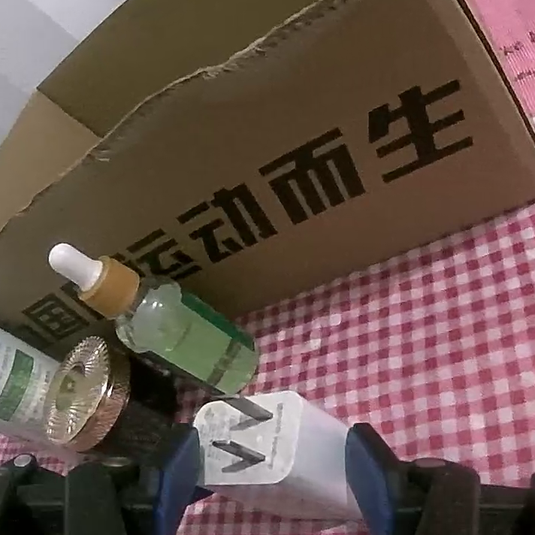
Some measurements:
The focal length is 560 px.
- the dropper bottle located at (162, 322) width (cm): 3.1
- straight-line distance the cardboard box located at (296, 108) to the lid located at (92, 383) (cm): 15.3
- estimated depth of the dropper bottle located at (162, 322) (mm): 214
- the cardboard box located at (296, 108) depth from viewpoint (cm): 16.2
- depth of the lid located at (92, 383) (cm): 24.4
